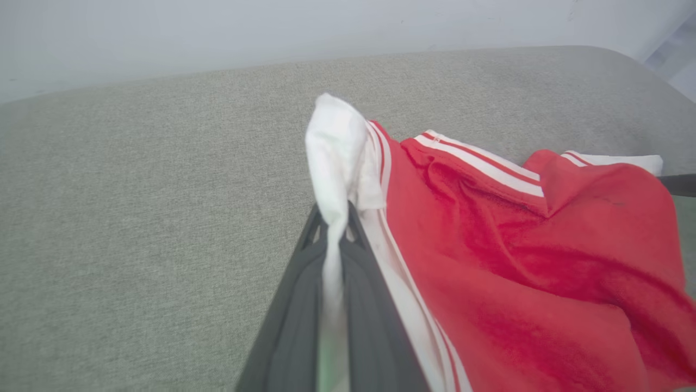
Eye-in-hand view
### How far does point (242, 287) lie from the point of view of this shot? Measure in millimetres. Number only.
174

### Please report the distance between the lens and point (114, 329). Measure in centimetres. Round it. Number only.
16

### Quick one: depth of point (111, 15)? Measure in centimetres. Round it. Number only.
37

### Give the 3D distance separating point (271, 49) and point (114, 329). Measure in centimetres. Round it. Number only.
46

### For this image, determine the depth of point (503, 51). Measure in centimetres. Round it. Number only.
39

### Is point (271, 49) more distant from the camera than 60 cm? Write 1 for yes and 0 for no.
0

